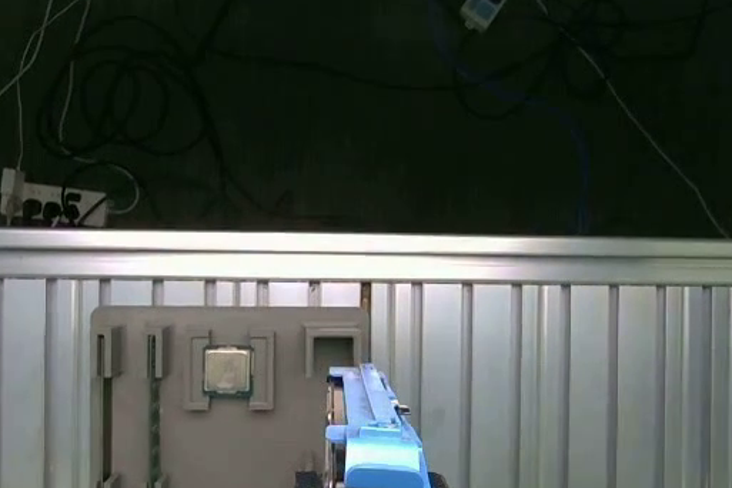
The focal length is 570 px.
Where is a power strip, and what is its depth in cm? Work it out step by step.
Location: (33, 203)
Edges: (0, 193), (107, 211)
Size in the image = √((107 − 0)² + (211 − 193)²) = 109 px
Actual size ≈ 23.0 cm
Distance = focal length × actual size ÷ size in the image = 570 × 23.0 ÷ 109 = 120.3 cm
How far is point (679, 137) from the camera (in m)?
1.297
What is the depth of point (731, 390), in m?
0.451
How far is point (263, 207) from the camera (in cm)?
125.0
